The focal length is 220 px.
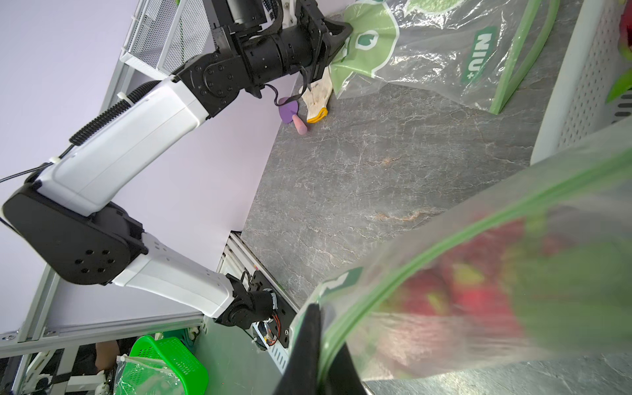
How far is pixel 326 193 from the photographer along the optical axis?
0.513m

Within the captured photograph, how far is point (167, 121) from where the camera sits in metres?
0.248

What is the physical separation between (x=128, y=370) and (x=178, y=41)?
83.5 centimetres

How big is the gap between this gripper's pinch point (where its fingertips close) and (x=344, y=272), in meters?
0.041

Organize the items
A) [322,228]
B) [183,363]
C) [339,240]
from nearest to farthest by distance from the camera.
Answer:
[339,240] < [322,228] < [183,363]

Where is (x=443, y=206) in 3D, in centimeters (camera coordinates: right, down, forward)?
(19.5, 2.1, 34.3)

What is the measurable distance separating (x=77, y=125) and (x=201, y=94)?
1.424 feet

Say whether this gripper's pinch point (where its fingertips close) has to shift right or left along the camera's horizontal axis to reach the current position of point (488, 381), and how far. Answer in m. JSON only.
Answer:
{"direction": "right", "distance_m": 0.206}

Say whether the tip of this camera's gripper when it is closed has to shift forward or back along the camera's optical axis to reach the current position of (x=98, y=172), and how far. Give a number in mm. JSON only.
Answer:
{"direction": "forward", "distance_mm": 139}

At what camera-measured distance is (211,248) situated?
2.437 feet

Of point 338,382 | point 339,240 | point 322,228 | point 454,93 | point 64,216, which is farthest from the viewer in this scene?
point 322,228

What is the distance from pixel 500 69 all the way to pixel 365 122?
23.2cm

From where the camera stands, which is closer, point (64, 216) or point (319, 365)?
point (319, 365)

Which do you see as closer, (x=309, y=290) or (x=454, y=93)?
(x=454, y=93)

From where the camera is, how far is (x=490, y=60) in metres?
0.318

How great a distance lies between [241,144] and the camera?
70.5 centimetres

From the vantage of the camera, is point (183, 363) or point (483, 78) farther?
point (183, 363)

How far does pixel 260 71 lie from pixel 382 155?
264 mm

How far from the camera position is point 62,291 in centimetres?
54.2

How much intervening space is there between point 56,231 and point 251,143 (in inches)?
21.20

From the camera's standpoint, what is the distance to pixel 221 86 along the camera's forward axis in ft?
0.861

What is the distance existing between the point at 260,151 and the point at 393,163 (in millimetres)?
480

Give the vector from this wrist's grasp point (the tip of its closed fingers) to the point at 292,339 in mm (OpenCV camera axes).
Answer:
(-53, 240, 372)

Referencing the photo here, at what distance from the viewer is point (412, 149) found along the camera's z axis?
0.396 metres

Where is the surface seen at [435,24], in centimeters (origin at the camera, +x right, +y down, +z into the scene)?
(17.8, -23.4, 33.2)

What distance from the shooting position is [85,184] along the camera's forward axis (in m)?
0.232

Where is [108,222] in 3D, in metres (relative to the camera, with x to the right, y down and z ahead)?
(-0.249, 0.034, 0.263)
